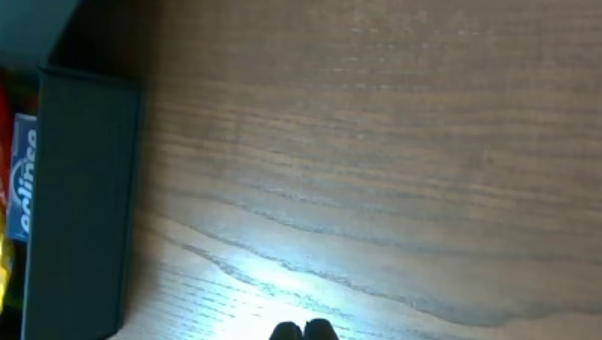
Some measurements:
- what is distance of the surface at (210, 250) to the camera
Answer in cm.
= 31.8
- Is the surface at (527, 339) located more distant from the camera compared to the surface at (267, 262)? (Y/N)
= N
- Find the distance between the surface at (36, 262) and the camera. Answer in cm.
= 27.3
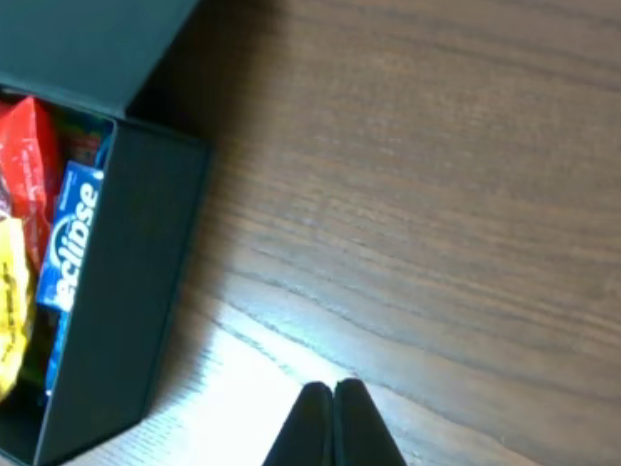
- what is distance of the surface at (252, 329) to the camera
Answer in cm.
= 31.4
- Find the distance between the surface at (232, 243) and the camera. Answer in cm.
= 31.8
